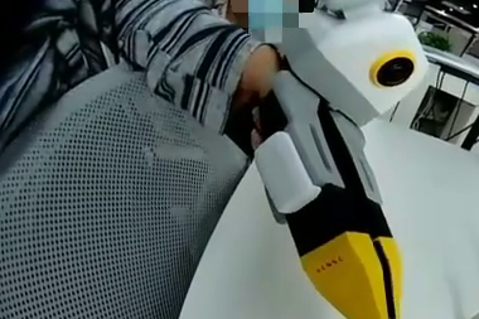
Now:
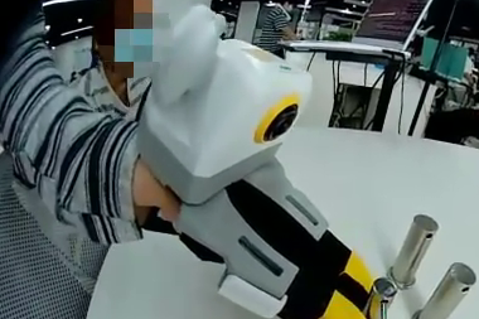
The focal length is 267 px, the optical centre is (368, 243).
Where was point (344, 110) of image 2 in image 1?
[429, 112]
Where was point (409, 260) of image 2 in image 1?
out of view
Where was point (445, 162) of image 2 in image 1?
out of view
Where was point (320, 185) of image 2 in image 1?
[435, 195]
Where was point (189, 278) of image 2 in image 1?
hidden
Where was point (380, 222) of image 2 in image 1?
out of view
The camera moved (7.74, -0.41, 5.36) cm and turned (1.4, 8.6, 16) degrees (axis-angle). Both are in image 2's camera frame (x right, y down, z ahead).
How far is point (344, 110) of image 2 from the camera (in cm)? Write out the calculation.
In image 1: (429, 112)
Lens distortion: too large to triangulate
Depth by eye ≈ 213.5 cm
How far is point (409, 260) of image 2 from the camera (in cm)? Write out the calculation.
In image 1: out of view, so can't triangulate
Depth by eye ≈ 20.9 cm
